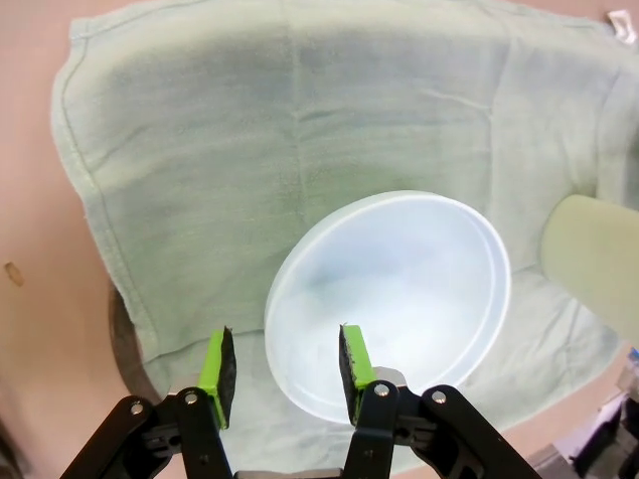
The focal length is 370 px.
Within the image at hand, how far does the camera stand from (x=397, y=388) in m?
0.11

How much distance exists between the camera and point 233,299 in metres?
0.17

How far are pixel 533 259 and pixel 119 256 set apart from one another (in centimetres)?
24.6

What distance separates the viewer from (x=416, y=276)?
0.17 m

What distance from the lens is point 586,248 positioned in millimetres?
174

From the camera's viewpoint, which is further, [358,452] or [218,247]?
[218,247]

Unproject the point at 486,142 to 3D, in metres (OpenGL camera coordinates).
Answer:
(0.093, 0.054, -0.185)

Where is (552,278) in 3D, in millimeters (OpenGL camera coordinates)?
(159, -26, -214)

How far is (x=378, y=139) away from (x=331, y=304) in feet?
0.27

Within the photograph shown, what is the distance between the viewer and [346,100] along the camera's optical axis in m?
0.16

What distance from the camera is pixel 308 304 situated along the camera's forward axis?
0.557ft

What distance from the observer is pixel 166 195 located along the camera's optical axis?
0.14 metres

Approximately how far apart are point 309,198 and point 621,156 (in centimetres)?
25.7

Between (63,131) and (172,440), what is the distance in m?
0.12

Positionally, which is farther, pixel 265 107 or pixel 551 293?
pixel 551 293

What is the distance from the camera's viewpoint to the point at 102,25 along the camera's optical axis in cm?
13.1

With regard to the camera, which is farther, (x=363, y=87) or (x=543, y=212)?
(x=543, y=212)
